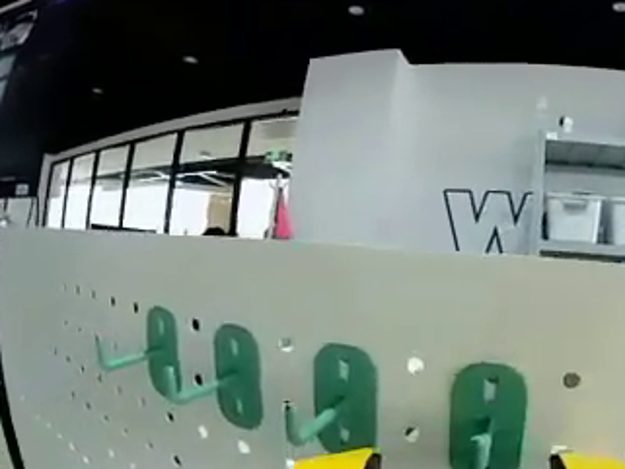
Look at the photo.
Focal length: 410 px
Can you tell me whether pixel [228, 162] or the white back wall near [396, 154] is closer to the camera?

white back wall near [396, 154]

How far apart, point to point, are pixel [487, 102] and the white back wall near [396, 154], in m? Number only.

0.71

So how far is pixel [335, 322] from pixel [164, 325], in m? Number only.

0.10

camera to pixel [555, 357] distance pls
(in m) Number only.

0.11

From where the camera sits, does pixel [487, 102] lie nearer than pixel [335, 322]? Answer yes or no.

No

